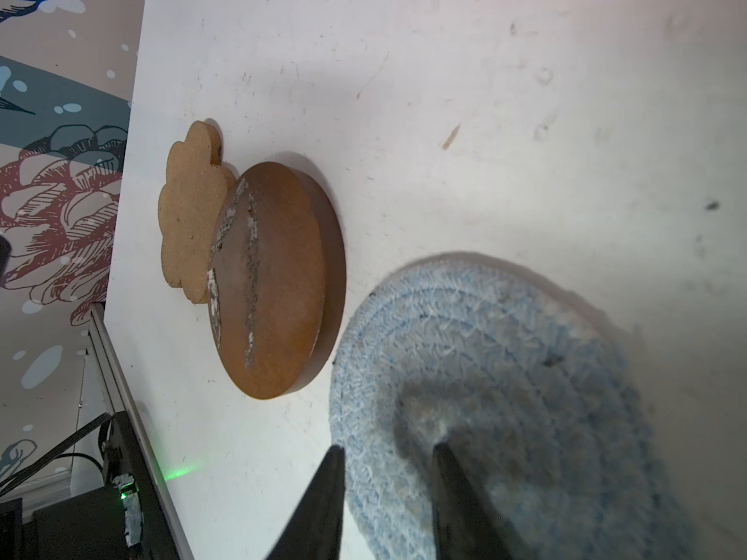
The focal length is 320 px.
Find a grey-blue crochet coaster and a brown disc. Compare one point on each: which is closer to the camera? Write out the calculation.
Grey-blue crochet coaster: pixel (470, 363), depth ≈ 9.2 cm
Brown disc: pixel (278, 261), depth ≈ 14.7 cm
Compare the depths: 9.2 < 14.7
Closer: grey-blue crochet coaster
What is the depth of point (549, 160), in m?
0.086
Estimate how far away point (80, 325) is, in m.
0.464
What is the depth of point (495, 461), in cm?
8.7
